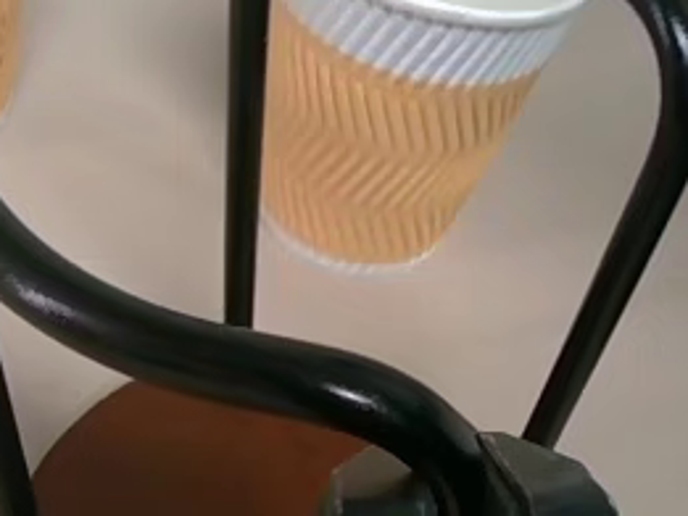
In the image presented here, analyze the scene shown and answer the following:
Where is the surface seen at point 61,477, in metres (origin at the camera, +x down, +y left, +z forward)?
(0.044, 0.056, 0.202)

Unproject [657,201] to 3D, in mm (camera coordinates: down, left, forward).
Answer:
(-7, -40, 137)

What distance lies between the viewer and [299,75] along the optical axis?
236 millimetres

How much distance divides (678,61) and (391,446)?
6.5cm

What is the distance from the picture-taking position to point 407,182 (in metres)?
0.250

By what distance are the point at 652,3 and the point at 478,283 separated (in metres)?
0.156

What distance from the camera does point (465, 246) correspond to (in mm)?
282

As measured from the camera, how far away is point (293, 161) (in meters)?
0.254

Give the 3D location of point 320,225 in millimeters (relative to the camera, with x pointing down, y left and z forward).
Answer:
(-8, 6, 265)

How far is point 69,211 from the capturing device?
0.261 meters

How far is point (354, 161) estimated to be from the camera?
9.71 inches

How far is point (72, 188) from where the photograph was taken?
0.266 m

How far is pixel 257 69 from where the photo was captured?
170 mm

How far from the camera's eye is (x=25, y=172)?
266mm
